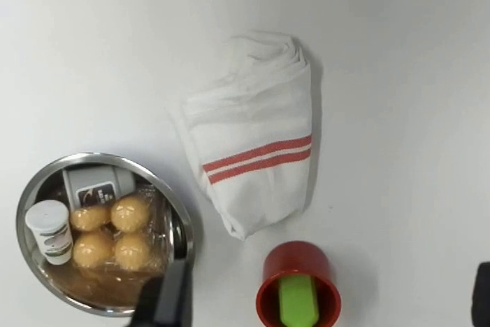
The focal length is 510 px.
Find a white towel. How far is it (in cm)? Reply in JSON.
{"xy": [261, 119], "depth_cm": 52.4}
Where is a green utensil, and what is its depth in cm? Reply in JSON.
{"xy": [298, 304], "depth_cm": 54.3}
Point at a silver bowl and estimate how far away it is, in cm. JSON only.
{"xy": [93, 159], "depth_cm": 52.2}
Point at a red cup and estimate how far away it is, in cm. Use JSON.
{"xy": [275, 259], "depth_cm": 57.9}
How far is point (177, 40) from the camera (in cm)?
51.1
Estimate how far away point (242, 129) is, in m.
0.533
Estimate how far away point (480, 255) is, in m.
0.583
